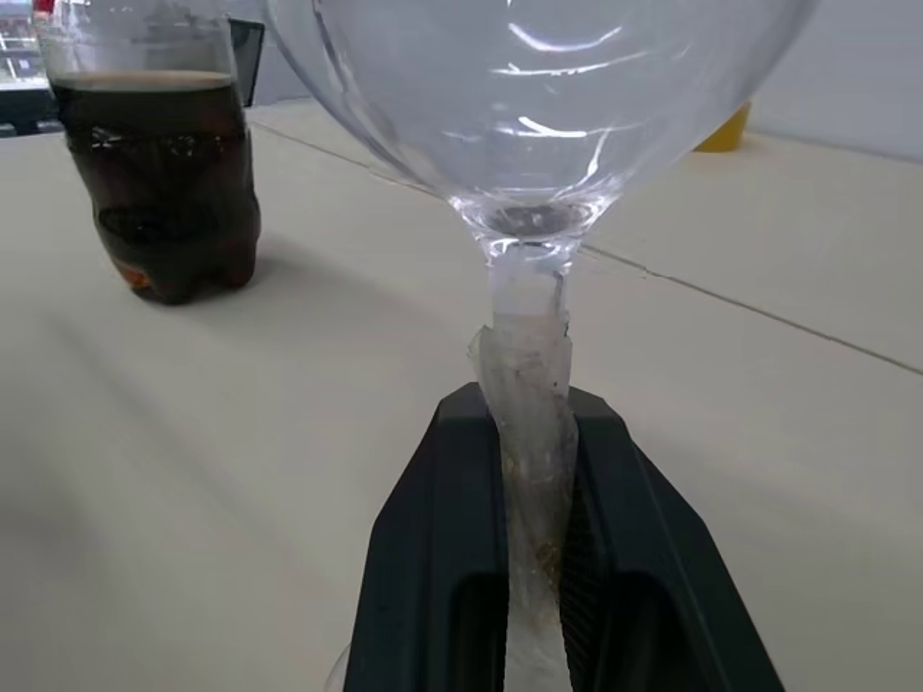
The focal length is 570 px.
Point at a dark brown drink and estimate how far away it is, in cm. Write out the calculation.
Pixel: (160, 172)
Endpoints: (72, 161), (247, 126)
Apparent size = sqrt((247 - 72)^2 + (161 - 126)^2) = 178 px
True size: about 6.6 cm
Distance = focal length * true size / apparent size = 570 * 6.6 / 178 = 21.1 cm
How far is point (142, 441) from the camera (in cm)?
16.8
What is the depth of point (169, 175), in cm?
21.5
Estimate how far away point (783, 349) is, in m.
0.217
